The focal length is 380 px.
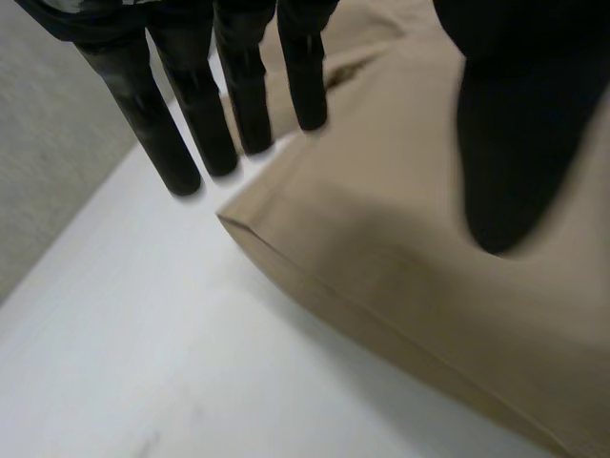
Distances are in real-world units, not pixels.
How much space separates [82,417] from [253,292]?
0.638 ft

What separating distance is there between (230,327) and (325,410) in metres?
0.104

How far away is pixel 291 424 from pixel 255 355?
54mm

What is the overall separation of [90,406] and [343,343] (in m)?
0.250

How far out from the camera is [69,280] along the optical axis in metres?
0.546

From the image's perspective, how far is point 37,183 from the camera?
644mm

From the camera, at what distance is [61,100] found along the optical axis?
63.1cm

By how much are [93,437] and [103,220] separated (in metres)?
0.399

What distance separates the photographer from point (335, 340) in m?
0.218

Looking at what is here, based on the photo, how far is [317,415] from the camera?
195 millimetres

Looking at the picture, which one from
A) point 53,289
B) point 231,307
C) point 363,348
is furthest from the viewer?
point 53,289

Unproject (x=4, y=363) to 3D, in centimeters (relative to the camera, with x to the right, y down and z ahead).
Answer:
(-41.2, 17.9, 50.7)

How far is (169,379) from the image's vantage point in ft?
0.910

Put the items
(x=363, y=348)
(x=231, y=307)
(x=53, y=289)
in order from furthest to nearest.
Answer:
(x=53, y=289) → (x=231, y=307) → (x=363, y=348)

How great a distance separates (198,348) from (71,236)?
1.648ft

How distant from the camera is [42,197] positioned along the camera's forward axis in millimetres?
653

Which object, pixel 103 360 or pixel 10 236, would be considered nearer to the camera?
pixel 103 360

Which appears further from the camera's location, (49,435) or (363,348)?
(49,435)

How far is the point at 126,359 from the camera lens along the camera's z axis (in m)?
0.329

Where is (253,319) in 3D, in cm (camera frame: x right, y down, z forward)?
(-3.7, 6.1, 26.4)

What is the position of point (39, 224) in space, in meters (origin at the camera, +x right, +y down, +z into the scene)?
(-0.475, -0.013, 0.661)

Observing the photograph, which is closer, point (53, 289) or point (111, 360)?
point (111, 360)

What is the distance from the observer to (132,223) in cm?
53.9
